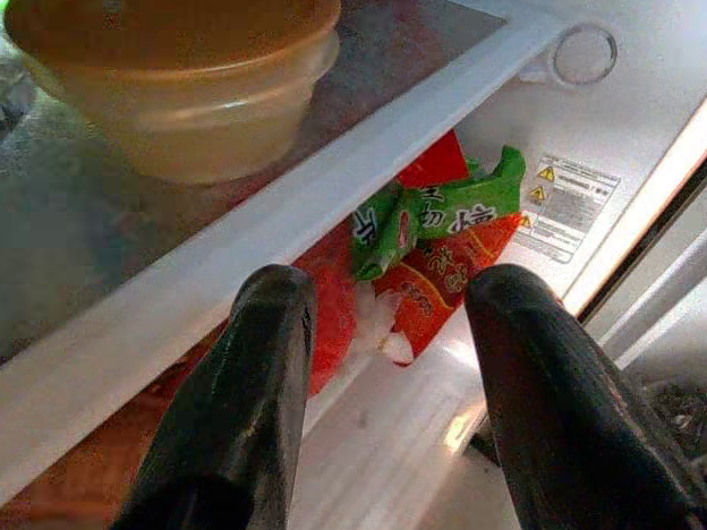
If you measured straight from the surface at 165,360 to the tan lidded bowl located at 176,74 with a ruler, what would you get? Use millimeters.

Around 92 millimeters.

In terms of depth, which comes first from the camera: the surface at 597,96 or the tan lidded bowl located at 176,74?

The tan lidded bowl located at 176,74 is closest.

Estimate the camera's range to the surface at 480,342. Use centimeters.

The depth is 9.5 centimeters.

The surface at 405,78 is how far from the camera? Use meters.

The surface at 405,78 sits about 0.281 meters away.

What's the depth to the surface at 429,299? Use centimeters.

Depth: 40.7 centimeters.

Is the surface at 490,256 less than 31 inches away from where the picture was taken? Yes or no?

yes

